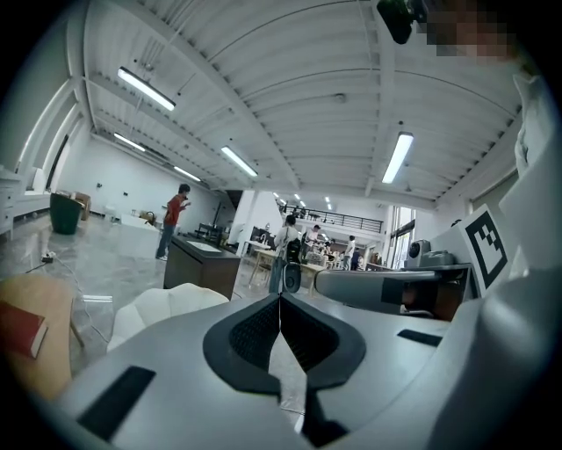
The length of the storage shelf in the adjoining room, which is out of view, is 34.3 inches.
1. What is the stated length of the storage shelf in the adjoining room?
The stated length of the storage shelf is 34.3 inches.
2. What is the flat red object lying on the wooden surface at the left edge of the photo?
A red book
3. Which of pixel x=187, y=223 and the spot seen at x=171, y=304 is at the greater distance from the camera?
pixel x=187, y=223
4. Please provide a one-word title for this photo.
Workspace
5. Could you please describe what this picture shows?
A wide-angle view past a gripper's dark jaws shows a large, bright indoor space with several people, tables and long ceiling lights.
6. Which is the closer of the two, pixel x=332, y=220 or pixel x=253, y=103?
pixel x=253, y=103
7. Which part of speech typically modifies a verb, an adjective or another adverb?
An adverb typically modifies a verb, an adjective or another adverb.
